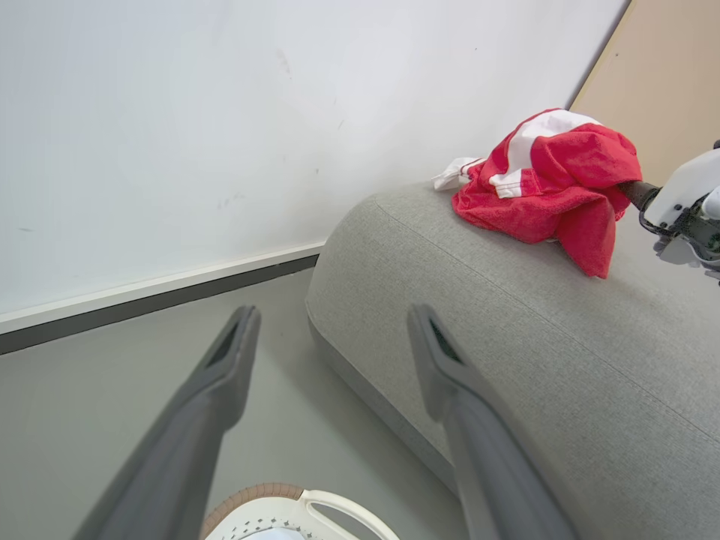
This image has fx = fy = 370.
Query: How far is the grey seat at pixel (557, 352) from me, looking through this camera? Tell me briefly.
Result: Around 385 millimeters.
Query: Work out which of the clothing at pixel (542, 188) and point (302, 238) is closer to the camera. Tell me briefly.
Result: The clothing at pixel (542, 188) is closer.
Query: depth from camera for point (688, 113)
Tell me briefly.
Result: About 1399 millimeters.
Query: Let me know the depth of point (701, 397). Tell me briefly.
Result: It's 354 millimeters away.
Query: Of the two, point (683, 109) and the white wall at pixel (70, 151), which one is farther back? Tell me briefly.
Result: Looks like point (683, 109).
